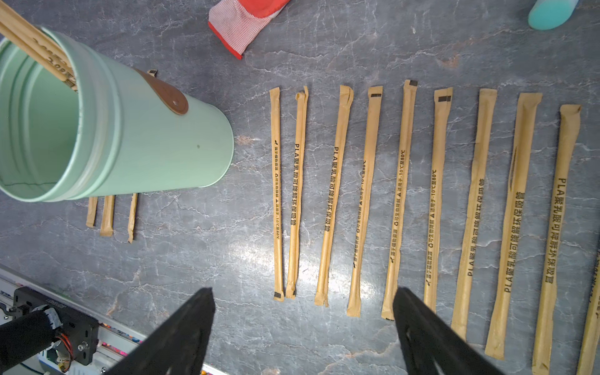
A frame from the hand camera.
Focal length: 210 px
what sideways move puts the gripper in line with the mint-green cup at (98, 141)?

12.6 cm left

How far does the TCP still need to travel forward to reach the level of the mint-green cup at (98, 141)?

6.3 cm

